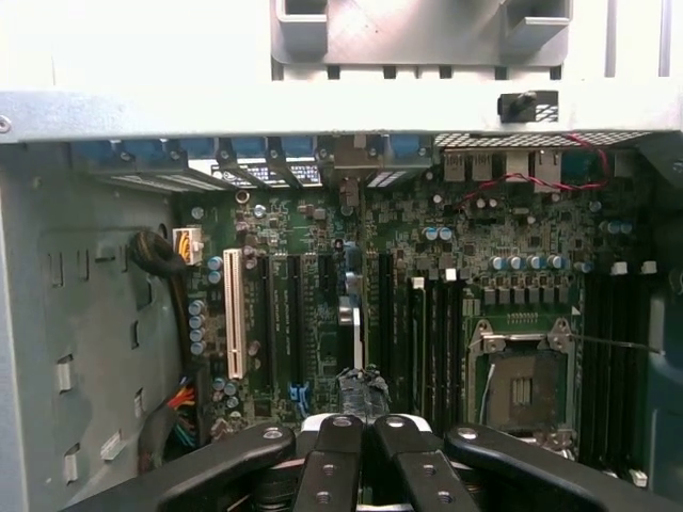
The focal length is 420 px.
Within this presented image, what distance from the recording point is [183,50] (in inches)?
11.37

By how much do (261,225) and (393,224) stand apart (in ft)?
0.291

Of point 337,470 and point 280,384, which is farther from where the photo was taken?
point 280,384

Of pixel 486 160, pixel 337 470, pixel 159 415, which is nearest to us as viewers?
pixel 337 470

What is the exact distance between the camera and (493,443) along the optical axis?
0.320ft

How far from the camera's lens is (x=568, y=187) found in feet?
0.914

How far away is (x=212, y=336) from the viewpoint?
0.289 meters

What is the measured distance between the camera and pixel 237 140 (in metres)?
0.159

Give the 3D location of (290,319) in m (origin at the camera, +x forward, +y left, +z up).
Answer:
(0.289, 0.034, -0.040)

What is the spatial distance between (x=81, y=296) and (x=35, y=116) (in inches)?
3.20

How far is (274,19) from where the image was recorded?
0.282 meters

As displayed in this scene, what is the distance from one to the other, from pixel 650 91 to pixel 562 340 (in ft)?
0.651

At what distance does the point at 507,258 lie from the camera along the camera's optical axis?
0.939ft

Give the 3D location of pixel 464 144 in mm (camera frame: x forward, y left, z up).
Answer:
(241, -71, 67)

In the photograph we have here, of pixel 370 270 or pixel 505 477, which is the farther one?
pixel 370 270

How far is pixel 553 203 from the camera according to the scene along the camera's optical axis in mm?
286

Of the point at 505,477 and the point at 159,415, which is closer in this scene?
the point at 505,477

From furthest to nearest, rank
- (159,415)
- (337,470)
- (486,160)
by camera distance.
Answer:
1. (486,160)
2. (159,415)
3. (337,470)

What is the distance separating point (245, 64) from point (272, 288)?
15.7cm

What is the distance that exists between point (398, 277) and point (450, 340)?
0.057 metres

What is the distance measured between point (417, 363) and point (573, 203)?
15.3 cm

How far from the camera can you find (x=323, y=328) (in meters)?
0.290

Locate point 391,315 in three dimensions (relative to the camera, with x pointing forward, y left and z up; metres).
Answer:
(0.286, -0.034, -0.037)
